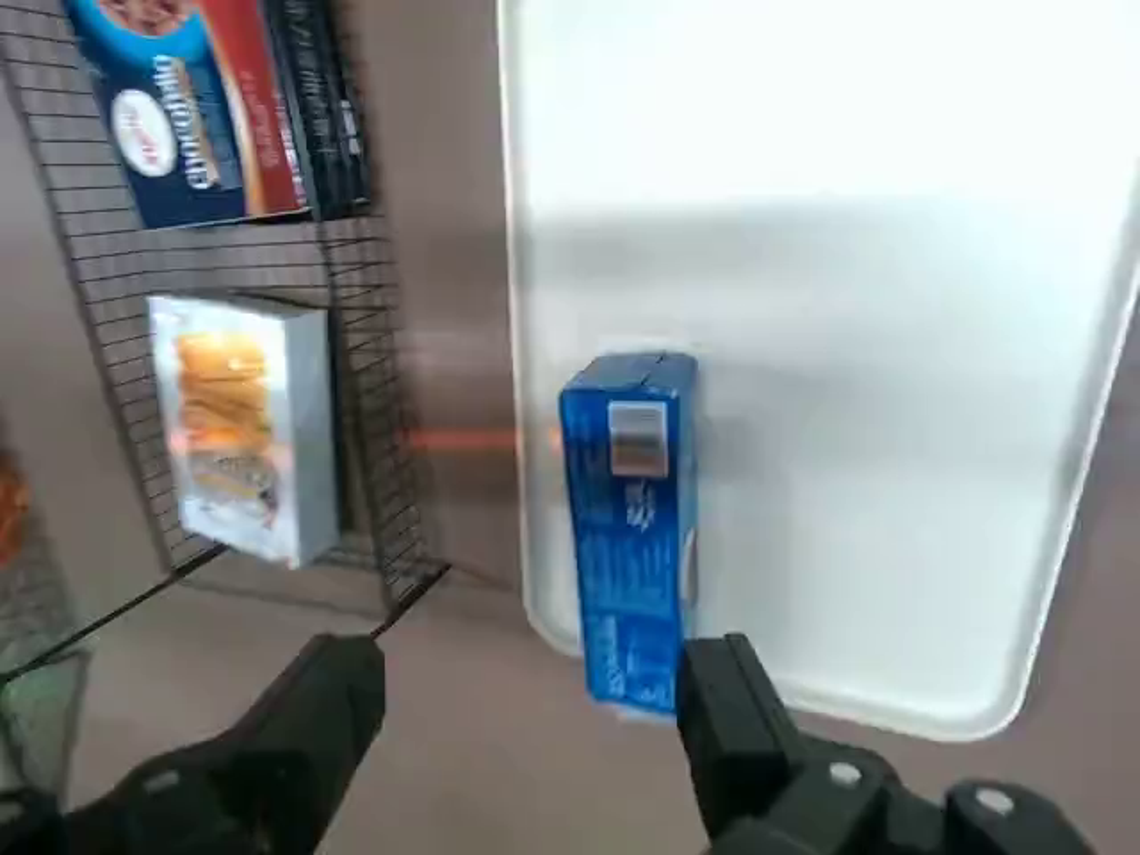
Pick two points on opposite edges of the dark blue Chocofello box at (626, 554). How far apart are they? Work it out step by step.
Real size ≈ 18.3 cm
Opposite edges: (625, 705), (629, 353)
Size in pixels = √((629 − 625)² + (705 − 353)²) = 352 px
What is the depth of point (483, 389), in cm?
39.6
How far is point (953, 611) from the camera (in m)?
0.34
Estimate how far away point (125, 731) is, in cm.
67.7
